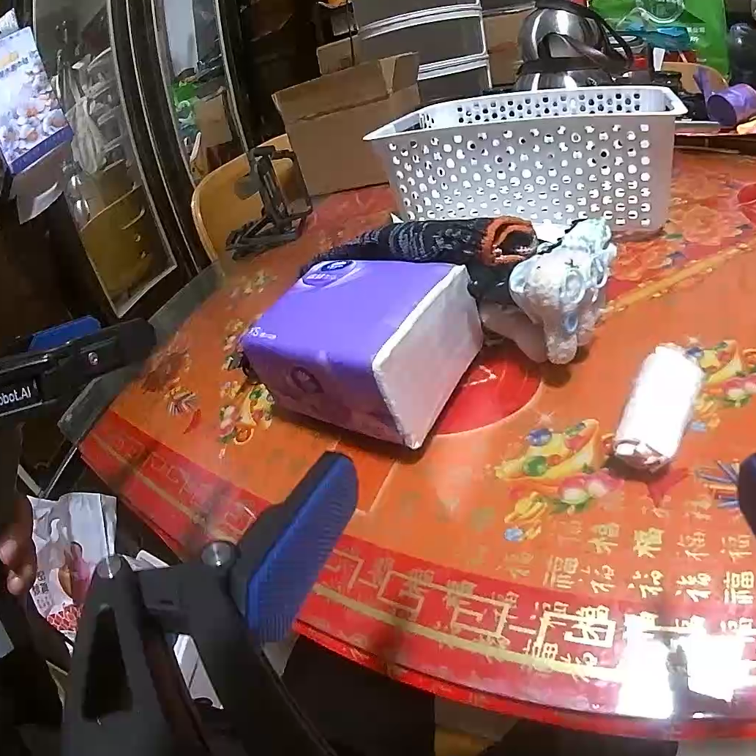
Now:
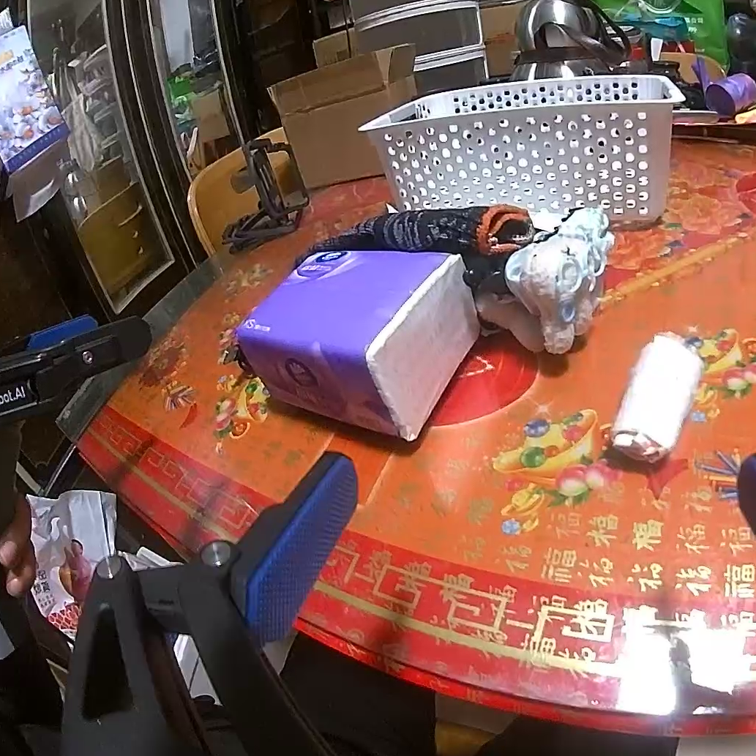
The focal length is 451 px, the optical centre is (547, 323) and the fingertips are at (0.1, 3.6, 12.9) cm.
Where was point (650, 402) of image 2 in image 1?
[651, 411]
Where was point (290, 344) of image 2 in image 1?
[297, 352]
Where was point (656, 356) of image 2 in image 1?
[657, 366]
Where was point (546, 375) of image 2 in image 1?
[549, 384]
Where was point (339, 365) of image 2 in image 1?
[345, 374]
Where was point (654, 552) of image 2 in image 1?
[655, 559]
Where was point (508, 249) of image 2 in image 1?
[512, 261]
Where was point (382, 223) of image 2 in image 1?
[387, 233]
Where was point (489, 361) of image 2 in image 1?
[492, 370]
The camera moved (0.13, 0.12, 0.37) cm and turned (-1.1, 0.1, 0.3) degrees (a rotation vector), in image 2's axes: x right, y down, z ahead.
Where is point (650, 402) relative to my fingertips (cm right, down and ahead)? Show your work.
Same point in image 1: (651, 411)
Lens distortion: small
With the camera's turn undone = (651, 411) rotated by (1.1, -0.1, -0.3) degrees = (650, 401)
Shift in y = 401 - 402 = -1 px, too small to triangulate
Depth: about 21.7 cm
Right of the camera: about 5.1 cm
Down from the camera: about 3.9 cm
From the fingertips = (right, down, depth) - fingertips = (5.1, 3.9, 21.7) - (0.1, 3.6, 12.9) = (5.0, 0.3, 8.8) cm
Between the fingers? no
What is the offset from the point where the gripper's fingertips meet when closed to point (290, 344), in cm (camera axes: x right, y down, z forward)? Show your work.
Same point in image 1: (297, 352)
Lens distortion: too large to triangulate
Depth: about 21.0 cm
Right of the camera: about -13.5 cm
Down from the camera: about 1.1 cm
From the fingertips = (right, down, depth) - fingertips = (-13.5, 1.1, 21.0) - (0.1, 3.6, 12.9) = (-13.6, -2.5, 8.1) cm
Between the fingers? no
